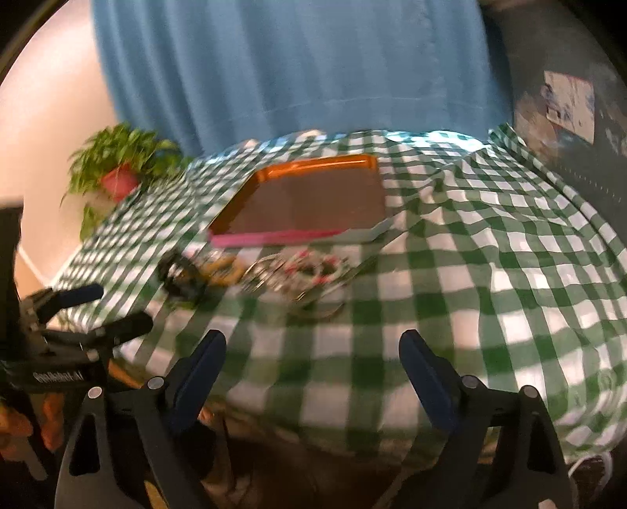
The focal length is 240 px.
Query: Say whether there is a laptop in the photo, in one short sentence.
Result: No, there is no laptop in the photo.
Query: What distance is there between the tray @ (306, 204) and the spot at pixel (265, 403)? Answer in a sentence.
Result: My estimate is 0.284 meters.
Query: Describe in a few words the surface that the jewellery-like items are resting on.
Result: A green and white checked cloth
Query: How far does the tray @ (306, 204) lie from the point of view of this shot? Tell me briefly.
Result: Depth: 0.360 meters.
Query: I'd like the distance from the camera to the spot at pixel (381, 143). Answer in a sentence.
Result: It's 0.499 meters away.
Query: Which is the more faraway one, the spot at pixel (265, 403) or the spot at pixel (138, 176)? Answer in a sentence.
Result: The spot at pixel (138, 176) is deeper.
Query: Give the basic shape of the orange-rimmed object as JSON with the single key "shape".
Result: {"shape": "rectangular"}
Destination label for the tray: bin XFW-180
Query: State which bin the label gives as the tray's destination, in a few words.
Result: Bin XFW-180
